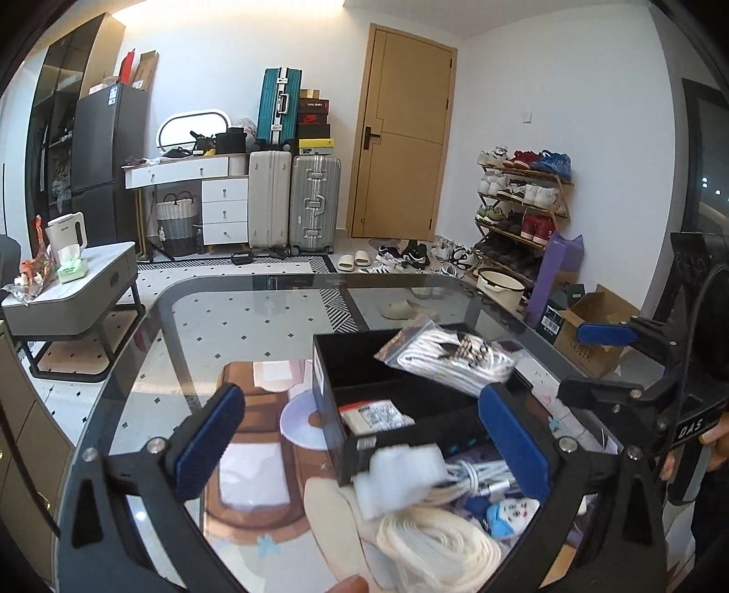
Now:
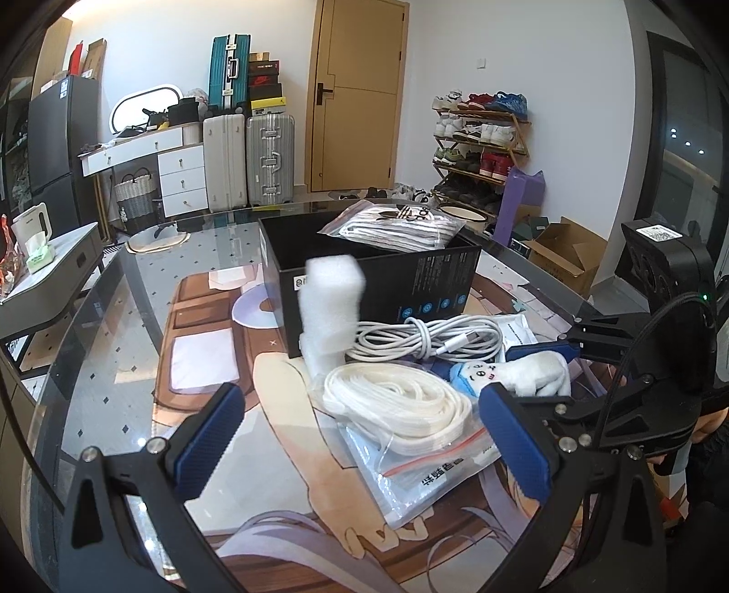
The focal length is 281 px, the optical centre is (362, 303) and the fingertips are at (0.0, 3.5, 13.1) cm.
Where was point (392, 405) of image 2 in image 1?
[438, 559]
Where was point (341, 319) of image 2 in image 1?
[416, 498]
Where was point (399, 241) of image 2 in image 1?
[457, 381]
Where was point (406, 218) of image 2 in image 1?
[466, 355]
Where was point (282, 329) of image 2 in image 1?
[333, 454]
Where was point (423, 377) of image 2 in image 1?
[465, 526]
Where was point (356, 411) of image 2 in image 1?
[409, 562]
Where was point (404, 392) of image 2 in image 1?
[449, 543]
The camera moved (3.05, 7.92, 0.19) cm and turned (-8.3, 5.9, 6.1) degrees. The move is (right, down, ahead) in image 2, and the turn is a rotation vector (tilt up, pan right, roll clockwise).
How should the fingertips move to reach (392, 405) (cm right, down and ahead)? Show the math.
Match in image 1: (438, 559)
Lens distortion: too large to triangulate
Estimated depth ~ 13.1 cm
Right of the camera ~ 1.4 cm
Down from the camera ~ 5.0 cm
From the fingertips = (right, down, depth) - fingertips = (1.4, 5.0, 13.1) - (0.0, 3.5, 13.1) = (1.4, 1.5, 0.0) cm
Would the fingertips close on that exact spot? maybe
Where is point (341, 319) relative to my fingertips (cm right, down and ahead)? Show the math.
Match in image 1: (416, 498)
Lens distortion: too large to triangulate
Estimated depth ~ 14.3 cm
Right of the camera = (x - centre x) * depth / focal length = (341 - 362) * 14.3 / 281 = -1.1 cm
Down from the camera = (y - centre y) * depth / focal length = (319 - 303) * 14.3 / 281 = 0.8 cm
From the fingertips = (right, down, depth) - fingertips = (-1.1, 0.8, 14.3) - (0.0, 3.5, 13.1) = (-1.1, -2.7, 1.2) cm
Would the fingertips close on that exact spot? no
